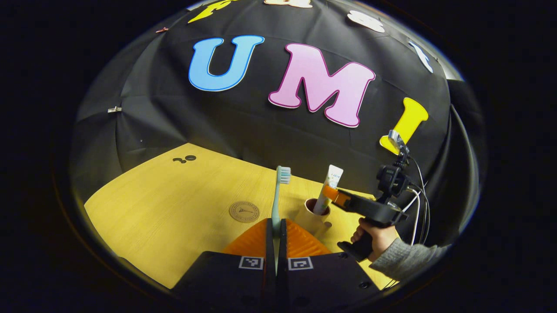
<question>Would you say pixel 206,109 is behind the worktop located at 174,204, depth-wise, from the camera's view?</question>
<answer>Yes.</answer>
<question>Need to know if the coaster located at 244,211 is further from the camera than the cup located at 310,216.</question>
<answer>Yes.</answer>
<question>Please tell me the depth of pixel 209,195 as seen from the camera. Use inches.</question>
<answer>Approx. 15.7 inches.</answer>
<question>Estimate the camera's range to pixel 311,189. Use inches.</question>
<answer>Approx. 23.8 inches.</answer>
